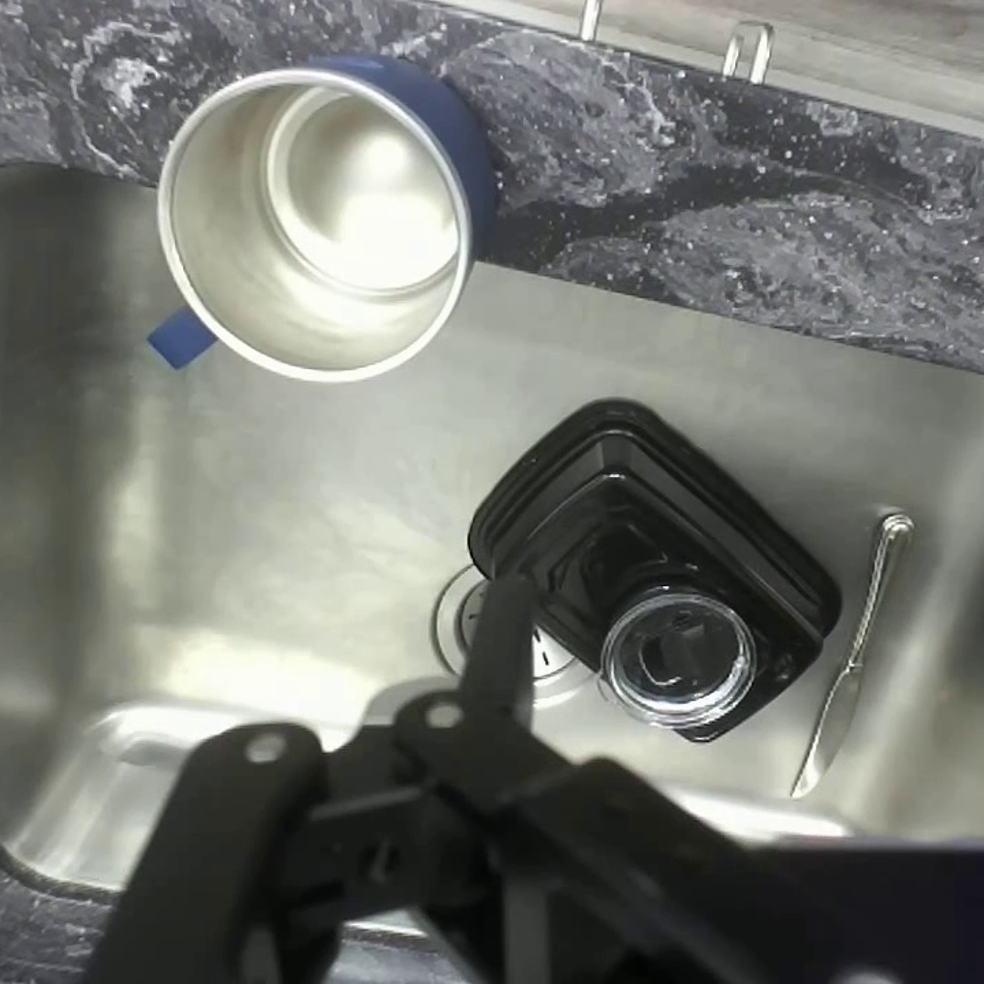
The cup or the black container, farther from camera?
the black container
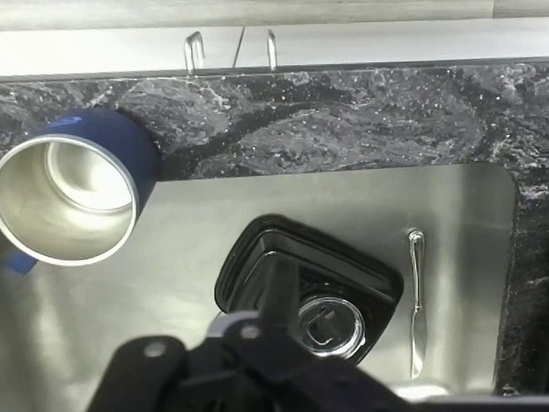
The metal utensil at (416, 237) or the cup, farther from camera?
the metal utensil
